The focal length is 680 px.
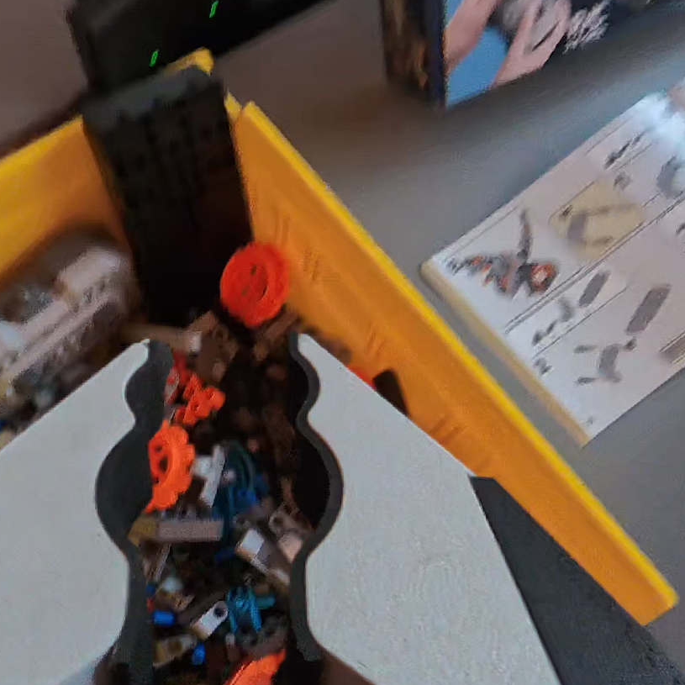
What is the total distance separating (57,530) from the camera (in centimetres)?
7.9

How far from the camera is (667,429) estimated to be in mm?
369

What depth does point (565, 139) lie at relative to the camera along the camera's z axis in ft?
1.41

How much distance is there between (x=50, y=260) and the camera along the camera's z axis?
0.29 m

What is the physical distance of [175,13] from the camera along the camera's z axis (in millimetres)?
405

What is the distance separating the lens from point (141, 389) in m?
0.11

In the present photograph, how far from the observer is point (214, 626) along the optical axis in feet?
0.87

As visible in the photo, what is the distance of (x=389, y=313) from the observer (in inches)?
11.12
